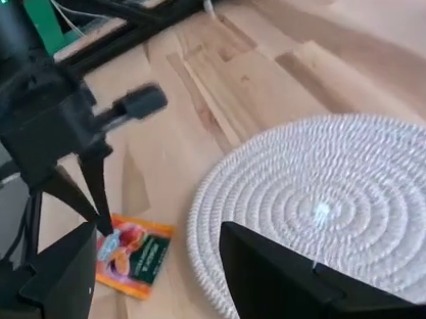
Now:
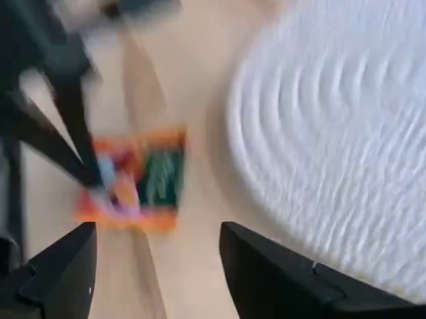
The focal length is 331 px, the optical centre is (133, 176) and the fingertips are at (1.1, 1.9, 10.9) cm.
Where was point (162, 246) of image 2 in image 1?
[137, 314]
